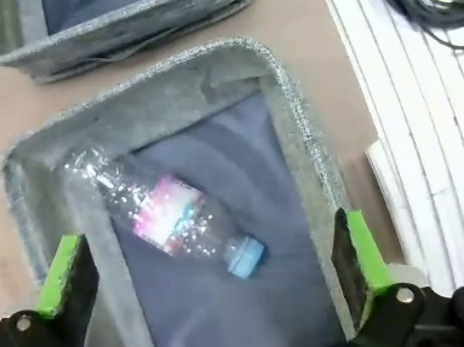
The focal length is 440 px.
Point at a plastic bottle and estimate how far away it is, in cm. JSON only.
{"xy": [162, 209], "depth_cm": 31.4}
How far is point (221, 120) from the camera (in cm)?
36.4
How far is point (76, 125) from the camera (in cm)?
31.2
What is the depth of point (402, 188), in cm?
45.9
